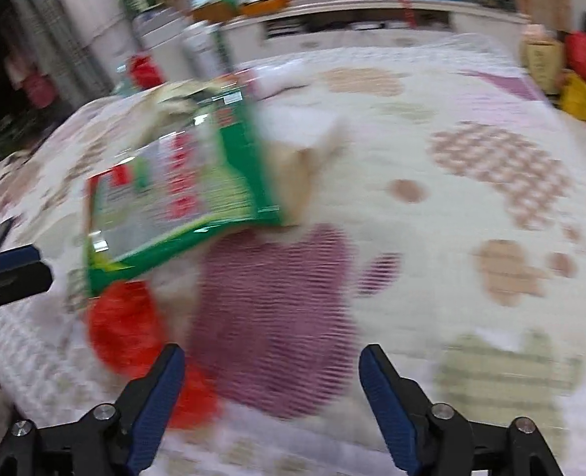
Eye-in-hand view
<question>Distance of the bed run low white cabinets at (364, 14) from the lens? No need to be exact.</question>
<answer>About 138 cm</answer>
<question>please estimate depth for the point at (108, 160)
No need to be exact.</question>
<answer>About 40 cm</answer>
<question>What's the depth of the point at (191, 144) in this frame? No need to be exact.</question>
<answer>About 18 cm</answer>
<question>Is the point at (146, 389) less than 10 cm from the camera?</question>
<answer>Yes</answer>
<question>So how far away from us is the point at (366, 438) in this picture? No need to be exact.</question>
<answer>About 11 cm</answer>
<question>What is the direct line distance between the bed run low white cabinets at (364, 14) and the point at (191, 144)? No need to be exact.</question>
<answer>About 178 cm</answer>
